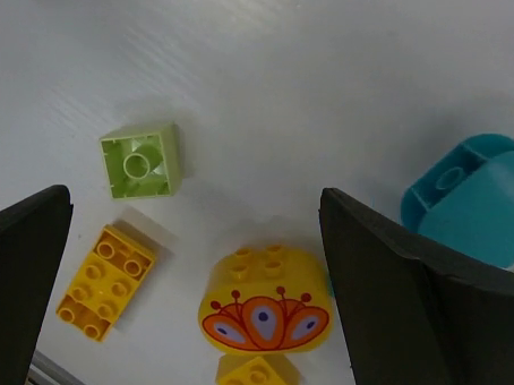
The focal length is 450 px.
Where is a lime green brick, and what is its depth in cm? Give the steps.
Pixel: (140, 159)
Opposite edges: (105, 167), (178, 156)
Apparent size = sqrt((178 - 105)**2 + (167 - 156)**2) = 74 px
Physical size ~ 3.5 cm
Depth = focal length * physical size / apparent size = 450 * 3.5 / 74 = 21.3 cm
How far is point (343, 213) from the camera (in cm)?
12.1
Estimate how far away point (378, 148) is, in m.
0.21
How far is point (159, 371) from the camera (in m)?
0.26
